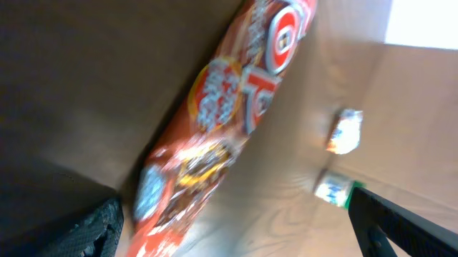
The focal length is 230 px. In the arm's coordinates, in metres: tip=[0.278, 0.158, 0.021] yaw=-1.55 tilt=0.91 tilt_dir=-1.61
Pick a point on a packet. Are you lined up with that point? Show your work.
Packet: pixel (229, 107)
Spot straight below the gripper: (188, 189)
Error right in the picture ≈ 0.025 m
Error up in the picture ≈ 0.033 m
Picture right, in the arm's axes = (cos(yaw), sin(yaw)) = (cos(-1.55), sin(-1.55)) = (0.021, -1.000)
Picture up, in the arm's axes = (-sin(yaw), cos(yaw)) = (1.000, 0.021)
Move = error right × picture right + error up × picture up = 0.025 × (0.021, -1.000) + 0.033 × (1.000, 0.021) = (0.034, -0.024) m
Goal = tip + move = (0.278, 0.158) + (0.034, -0.024) = (0.312, 0.134) m
Distance to move = √(0.034² + (-0.024)²) = 0.042 m
Lined up (within 0.02 m)? 0.042 ≥ 0.02, so no
